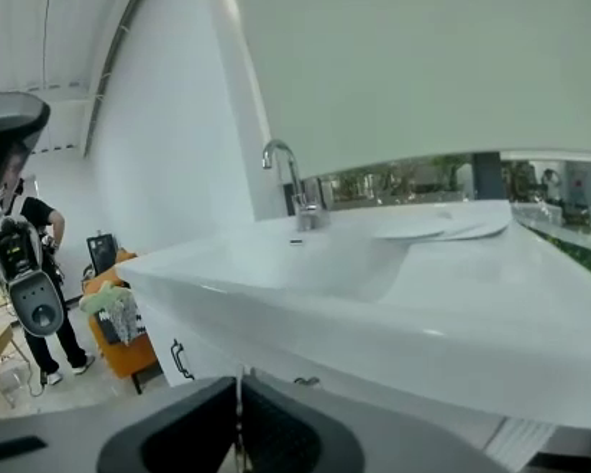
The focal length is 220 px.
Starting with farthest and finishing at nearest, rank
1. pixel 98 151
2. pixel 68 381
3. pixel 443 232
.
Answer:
1. pixel 98 151
2. pixel 68 381
3. pixel 443 232

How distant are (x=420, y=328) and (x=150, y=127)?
165.9 cm

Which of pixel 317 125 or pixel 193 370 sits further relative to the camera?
pixel 317 125

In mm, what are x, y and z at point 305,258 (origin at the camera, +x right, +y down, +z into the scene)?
(28, 56, 583)

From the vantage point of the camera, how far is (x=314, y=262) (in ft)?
1.85

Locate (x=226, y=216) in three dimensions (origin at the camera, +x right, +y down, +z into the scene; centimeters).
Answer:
(-30.2, -9.5, 93.8)

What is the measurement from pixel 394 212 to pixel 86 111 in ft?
11.08

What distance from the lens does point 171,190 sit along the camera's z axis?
1183 millimetres

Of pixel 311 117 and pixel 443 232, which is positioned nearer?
pixel 443 232

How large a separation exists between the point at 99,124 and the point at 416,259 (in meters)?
3.37

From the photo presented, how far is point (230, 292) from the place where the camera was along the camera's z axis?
0.722 feet

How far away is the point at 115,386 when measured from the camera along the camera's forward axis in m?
0.84

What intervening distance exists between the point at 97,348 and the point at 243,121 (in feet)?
6.80

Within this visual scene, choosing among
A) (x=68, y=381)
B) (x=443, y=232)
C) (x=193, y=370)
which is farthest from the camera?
(x=68, y=381)

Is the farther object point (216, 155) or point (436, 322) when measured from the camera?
point (216, 155)

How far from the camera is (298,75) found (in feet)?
2.57

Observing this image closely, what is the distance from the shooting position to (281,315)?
180mm

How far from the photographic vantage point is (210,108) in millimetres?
842

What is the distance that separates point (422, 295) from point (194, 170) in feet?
3.54

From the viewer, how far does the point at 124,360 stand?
0.76 metres

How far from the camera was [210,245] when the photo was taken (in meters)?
0.75

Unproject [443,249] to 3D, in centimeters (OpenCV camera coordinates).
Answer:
(24.0, 1.4, 33.6)

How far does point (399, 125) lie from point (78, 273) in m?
4.36
